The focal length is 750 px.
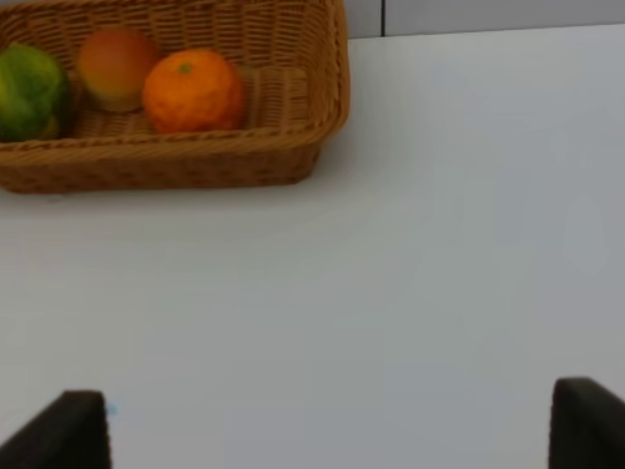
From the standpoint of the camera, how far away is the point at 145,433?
0.419 m

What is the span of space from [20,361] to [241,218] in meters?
0.171

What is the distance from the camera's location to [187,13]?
619mm

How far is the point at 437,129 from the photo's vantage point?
0.587 meters

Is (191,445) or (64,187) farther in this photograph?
(64,187)

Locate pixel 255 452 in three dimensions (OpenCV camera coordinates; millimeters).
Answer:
(-31, 117, 407)

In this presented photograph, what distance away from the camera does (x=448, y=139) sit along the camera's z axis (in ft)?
1.895

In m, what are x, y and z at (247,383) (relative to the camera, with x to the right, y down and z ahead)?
(-0.038, 0.087, 0.437)

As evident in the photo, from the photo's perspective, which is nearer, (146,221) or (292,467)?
(292,467)

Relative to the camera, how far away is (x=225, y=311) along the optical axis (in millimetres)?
475

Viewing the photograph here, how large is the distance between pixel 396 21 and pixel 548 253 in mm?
278

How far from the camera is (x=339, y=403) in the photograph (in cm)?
42.3

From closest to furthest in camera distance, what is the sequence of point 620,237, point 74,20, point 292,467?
1. point 292,467
2. point 620,237
3. point 74,20

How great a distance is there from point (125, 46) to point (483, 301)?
341 mm

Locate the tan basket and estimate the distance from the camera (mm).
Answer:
[156,157], 497 mm

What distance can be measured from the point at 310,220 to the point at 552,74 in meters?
0.253

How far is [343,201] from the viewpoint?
1.765 feet

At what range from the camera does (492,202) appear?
0.526 meters
